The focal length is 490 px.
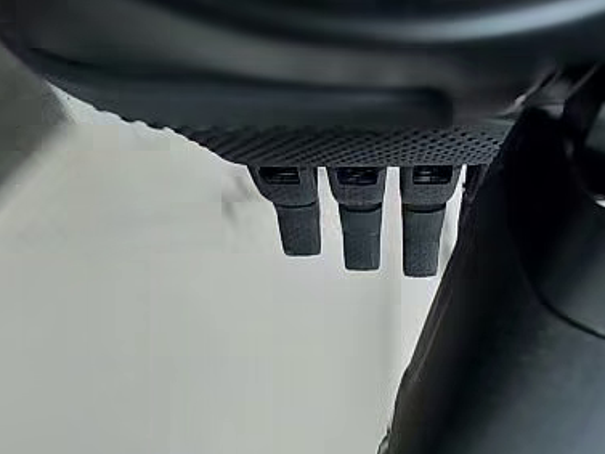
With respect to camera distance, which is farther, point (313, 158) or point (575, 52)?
point (313, 158)

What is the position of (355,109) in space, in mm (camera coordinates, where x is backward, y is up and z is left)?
(-63, 15, -7)

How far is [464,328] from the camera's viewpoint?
6.3cm

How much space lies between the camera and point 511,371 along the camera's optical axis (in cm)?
5.9

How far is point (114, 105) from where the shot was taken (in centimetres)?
6.9

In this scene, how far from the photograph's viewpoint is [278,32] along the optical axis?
5.3 centimetres

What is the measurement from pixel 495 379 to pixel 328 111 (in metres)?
0.042

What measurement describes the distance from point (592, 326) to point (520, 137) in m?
0.026

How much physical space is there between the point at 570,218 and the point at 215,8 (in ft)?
0.141

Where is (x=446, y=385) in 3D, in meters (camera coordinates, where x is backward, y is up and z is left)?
(-0.067, -0.023, -0.021)

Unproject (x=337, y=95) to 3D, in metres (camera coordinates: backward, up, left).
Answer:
(-0.059, 0.016, -0.004)

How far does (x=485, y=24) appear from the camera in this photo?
0.047m

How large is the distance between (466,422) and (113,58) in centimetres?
6.4

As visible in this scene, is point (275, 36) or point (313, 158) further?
point (313, 158)

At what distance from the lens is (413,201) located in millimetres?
153

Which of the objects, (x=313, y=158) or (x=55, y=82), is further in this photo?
(x=313, y=158)

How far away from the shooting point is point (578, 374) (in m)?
0.054

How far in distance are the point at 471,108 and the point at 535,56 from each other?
12 mm

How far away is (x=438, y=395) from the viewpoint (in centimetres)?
6.9

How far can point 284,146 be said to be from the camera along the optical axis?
10.0cm
